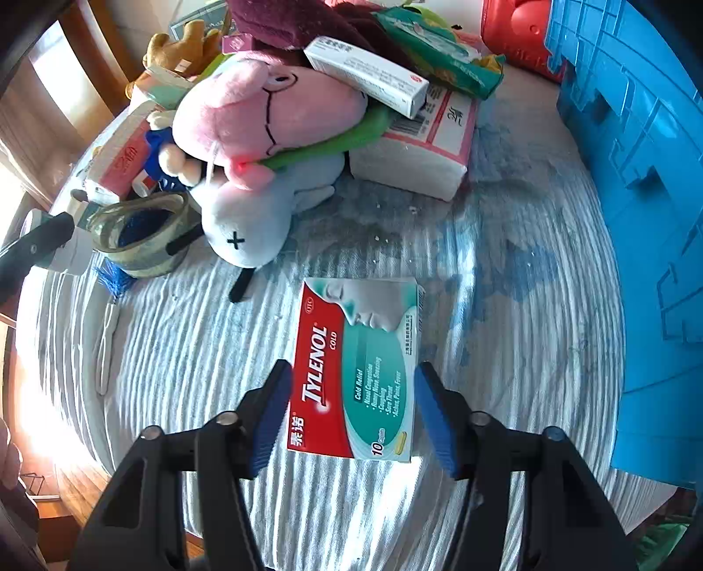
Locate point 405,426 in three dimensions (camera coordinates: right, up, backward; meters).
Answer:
(0.028, -0.067, -0.127)

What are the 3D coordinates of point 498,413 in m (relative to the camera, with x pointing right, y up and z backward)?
(0.094, -0.074, -0.142)

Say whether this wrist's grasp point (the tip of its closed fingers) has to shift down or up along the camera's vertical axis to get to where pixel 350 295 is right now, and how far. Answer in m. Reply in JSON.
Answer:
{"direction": "up", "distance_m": 0.038}

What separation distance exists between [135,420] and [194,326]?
0.106 m

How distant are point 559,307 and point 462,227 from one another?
99 millimetres

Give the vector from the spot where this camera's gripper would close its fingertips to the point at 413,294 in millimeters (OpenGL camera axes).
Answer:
(35, 38, -27)

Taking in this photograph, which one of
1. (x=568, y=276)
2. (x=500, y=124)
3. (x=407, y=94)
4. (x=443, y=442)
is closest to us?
(x=443, y=442)

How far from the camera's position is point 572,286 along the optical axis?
0.165 m

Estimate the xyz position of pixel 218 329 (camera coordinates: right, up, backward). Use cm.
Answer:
(-9.5, -2.3, -17.7)

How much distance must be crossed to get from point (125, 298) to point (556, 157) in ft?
1.608

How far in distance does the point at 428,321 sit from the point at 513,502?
0.146 m

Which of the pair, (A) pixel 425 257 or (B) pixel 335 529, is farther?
(A) pixel 425 257

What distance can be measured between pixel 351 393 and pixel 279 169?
149 millimetres

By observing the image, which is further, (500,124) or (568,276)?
(500,124)

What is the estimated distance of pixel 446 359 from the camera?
15.6 centimetres

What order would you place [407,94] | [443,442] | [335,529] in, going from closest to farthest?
[443,442]
[407,94]
[335,529]

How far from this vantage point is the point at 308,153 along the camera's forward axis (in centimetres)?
16.0

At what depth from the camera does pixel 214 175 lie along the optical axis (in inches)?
6.66

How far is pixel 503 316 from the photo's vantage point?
0.538 ft

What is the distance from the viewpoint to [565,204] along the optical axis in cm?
19.3

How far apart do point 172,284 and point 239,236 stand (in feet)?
0.339

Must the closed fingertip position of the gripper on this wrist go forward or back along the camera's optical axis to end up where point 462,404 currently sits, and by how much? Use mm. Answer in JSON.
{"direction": "back", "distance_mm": 45}

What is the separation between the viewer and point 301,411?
12.6cm

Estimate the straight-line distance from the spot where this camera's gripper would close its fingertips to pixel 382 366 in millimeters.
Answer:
18

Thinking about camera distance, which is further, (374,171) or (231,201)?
(374,171)

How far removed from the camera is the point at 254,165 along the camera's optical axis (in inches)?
5.81

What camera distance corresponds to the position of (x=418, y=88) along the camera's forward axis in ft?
0.333
